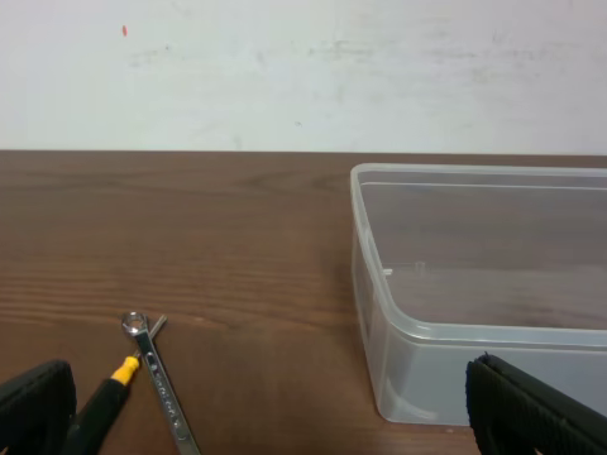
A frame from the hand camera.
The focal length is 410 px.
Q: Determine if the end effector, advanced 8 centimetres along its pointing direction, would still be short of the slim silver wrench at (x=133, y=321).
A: yes
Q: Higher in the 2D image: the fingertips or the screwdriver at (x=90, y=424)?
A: the fingertips
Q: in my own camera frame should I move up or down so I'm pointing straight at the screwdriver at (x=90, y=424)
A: down
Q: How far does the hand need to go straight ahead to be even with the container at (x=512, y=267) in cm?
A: 25.6
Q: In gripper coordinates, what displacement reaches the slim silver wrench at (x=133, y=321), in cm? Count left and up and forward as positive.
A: [+11.4, -14.4, +19.7]
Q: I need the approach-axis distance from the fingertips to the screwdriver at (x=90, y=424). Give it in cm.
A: 10.0
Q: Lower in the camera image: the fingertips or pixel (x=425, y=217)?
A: the fingertips
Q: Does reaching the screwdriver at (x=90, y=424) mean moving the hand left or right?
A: left
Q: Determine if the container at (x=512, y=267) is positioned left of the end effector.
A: no
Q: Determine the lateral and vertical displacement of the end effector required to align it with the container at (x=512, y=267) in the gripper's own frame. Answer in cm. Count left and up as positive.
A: [-22.4, -12.8]
